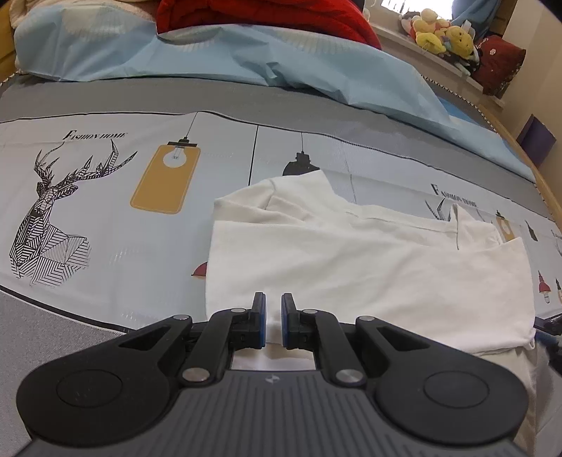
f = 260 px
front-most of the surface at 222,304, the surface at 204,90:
the surface at 222,304
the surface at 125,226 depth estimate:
24.4 centimetres
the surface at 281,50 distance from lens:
46.3 centimetres
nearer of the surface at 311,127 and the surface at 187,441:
the surface at 187,441
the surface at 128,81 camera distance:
43.3 centimetres
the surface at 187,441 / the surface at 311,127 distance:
45.1 centimetres
